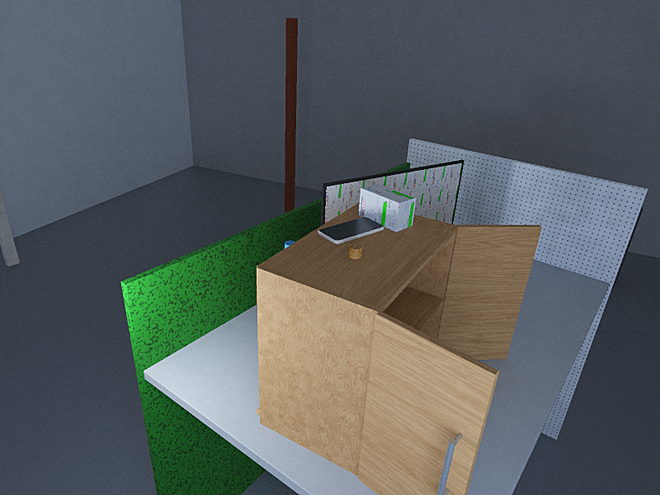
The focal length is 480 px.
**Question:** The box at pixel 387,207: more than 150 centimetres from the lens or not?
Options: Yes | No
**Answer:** No

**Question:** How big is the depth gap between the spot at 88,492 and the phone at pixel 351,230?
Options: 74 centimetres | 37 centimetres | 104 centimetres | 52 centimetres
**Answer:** 74 centimetres

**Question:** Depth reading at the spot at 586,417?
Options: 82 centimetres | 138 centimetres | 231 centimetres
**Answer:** 231 centimetres

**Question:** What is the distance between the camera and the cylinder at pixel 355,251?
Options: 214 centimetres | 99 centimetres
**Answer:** 99 centimetres

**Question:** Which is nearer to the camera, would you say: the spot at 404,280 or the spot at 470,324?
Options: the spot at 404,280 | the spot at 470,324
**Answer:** the spot at 404,280

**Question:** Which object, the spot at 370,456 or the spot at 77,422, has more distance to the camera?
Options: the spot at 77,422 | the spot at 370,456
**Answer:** the spot at 77,422

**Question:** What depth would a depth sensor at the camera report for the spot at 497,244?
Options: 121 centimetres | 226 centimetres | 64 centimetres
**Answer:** 121 centimetres

